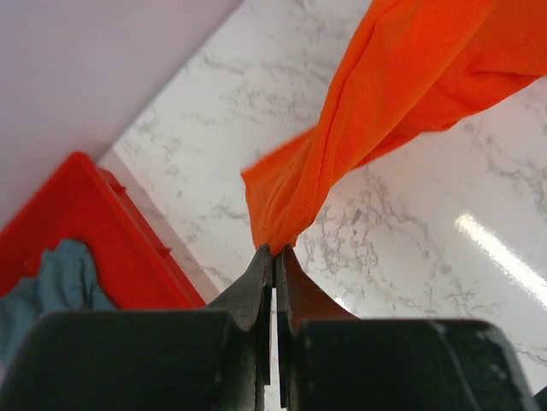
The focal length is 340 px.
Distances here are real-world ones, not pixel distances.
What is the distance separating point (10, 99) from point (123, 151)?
0.186m

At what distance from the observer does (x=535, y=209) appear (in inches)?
16.51

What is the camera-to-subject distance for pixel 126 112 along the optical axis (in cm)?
59.5

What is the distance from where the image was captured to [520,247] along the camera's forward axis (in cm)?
41.9

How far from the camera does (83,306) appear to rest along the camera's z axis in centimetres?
54.9

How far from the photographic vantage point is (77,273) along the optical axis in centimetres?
57.2

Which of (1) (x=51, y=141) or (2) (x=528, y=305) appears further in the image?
(1) (x=51, y=141)

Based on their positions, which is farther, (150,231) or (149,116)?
(149,116)

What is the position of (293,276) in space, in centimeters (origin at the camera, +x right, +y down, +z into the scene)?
(0.4, 2.1, 10.0)

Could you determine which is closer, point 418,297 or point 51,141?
point 418,297

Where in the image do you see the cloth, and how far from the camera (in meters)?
(376,103), 0.153 meters

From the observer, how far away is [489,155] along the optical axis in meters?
0.442

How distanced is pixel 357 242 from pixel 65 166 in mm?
484

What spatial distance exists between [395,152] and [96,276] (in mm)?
534

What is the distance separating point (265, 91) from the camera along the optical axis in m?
0.547

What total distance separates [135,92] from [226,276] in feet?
1.155

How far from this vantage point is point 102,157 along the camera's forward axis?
2.054ft

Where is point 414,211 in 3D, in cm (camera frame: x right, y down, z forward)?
(18.7, 0.6, 46.0)
